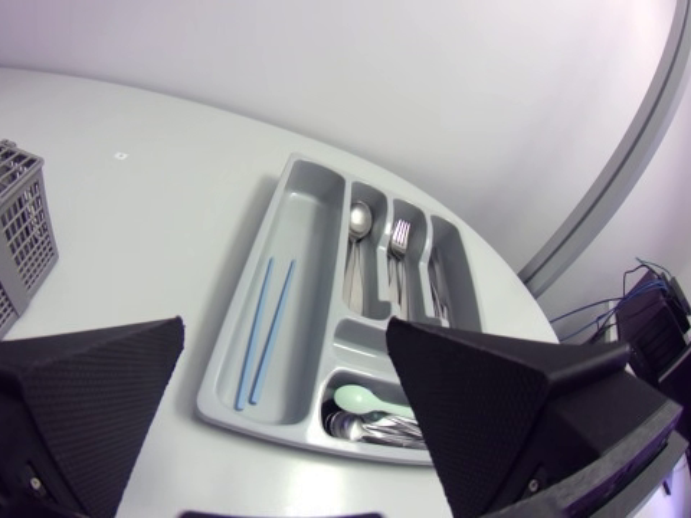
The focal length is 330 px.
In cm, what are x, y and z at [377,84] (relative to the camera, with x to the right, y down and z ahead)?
(7.5, -33.9, 57.7)

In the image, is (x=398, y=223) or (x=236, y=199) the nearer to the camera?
(x=236, y=199)

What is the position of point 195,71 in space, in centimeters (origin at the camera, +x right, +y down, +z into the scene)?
(-29.4, -38.7, 53.7)

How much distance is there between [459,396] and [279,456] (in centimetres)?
21.4

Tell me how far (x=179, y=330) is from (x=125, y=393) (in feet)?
0.103

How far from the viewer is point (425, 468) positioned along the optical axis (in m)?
0.265

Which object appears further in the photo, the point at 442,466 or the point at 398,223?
the point at 398,223

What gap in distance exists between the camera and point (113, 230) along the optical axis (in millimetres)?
288

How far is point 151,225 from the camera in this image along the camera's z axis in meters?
0.319

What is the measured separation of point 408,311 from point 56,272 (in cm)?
39.4

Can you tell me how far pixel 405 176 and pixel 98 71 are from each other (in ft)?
2.503

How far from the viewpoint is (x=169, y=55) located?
19.85 inches

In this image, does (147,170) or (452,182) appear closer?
(147,170)

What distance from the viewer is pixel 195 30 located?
18.72 inches

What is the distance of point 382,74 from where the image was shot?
56.2 cm

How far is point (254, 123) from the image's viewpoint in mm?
591

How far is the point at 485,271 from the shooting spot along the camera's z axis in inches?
22.30

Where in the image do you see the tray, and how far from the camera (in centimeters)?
[303,216], 44.2 centimeters

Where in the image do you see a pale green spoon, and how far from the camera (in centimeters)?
[363, 399], 25.8 centimeters
